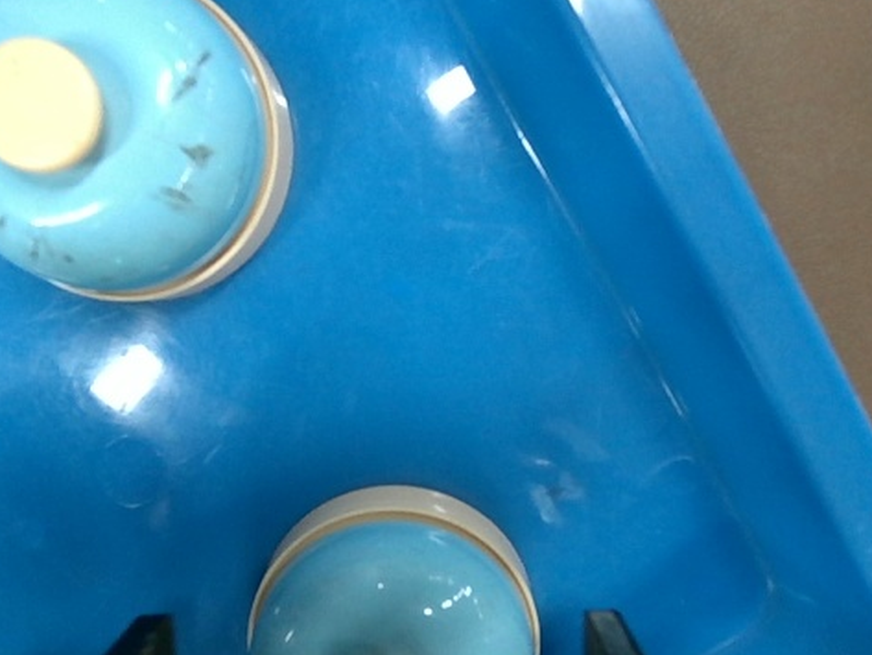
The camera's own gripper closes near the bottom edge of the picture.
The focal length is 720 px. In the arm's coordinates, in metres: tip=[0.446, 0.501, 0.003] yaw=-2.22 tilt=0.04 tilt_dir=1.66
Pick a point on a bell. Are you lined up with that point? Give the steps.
Bell: at (391, 643)
Where the gripper would land: (379, 626)
Gap right in the image ≈ 0.005 m
Gap up in the image ≈ 0.013 m (measured parallel to the ground, though from here the point appears below the landing spot)
Image right, in the arm's axes = (cos(yaw), sin(yaw)) = (cos(-2.22), sin(-2.22)) = (-0.605, -0.797)
Image up, in the arm's axes = (-sin(yaw), cos(yaw)) = (0.797, -0.605)
Move = gap right · image right + gap up · image up = 0.005 · (-0.605, -0.797) + 0.013 · (0.797, -0.605) = (0.007, -0.012) m
Goal = tip + move = (0.446, 0.501) + (0.007, -0.012) = (0.453, 0.489) m
Distance to move = √(0.007² + (-0.012)²) = 0.014 m
Lined up (within 0.02 m)? 0.014 < 0.02, so yes
